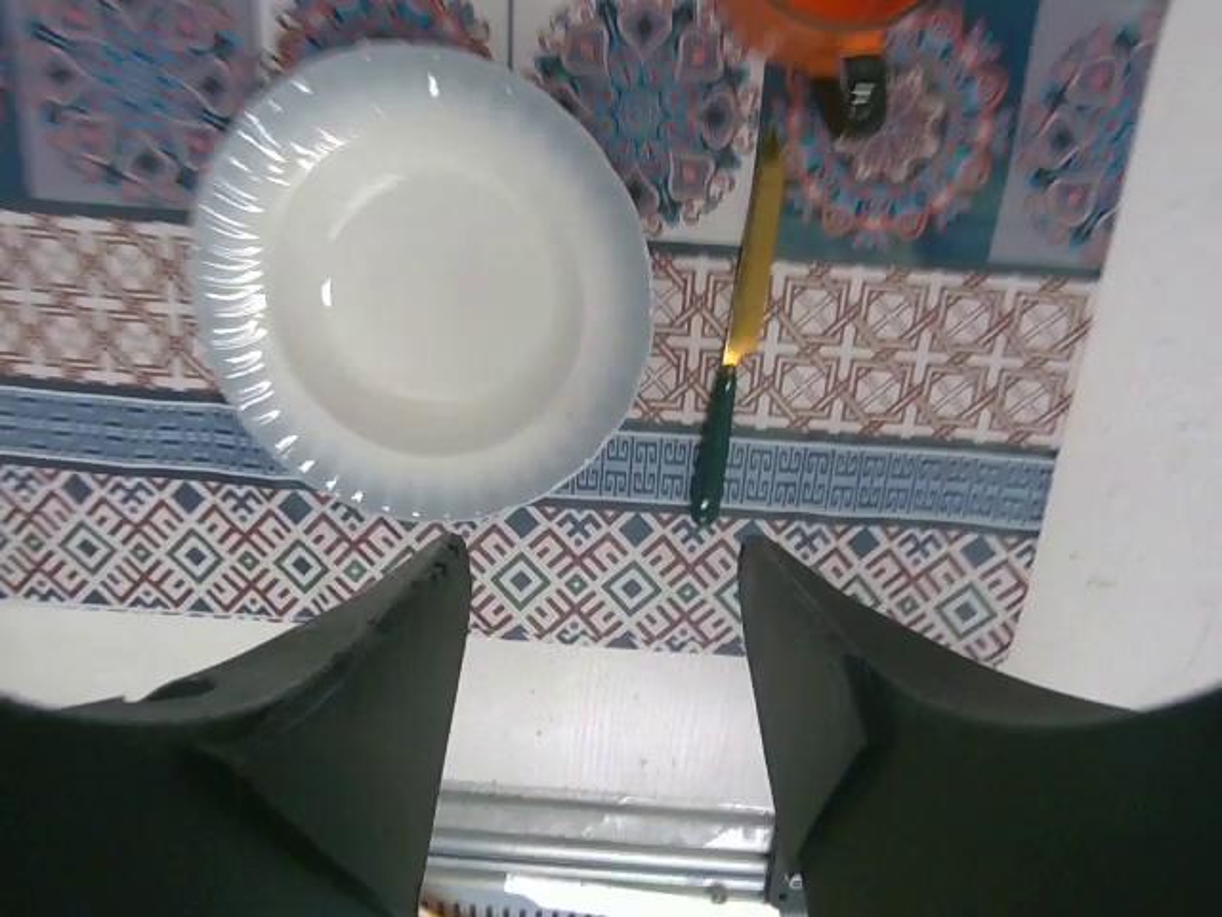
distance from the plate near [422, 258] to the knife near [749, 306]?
approximately 0.158 m
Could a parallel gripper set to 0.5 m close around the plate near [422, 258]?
yes
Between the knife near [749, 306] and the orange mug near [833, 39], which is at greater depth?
the knife
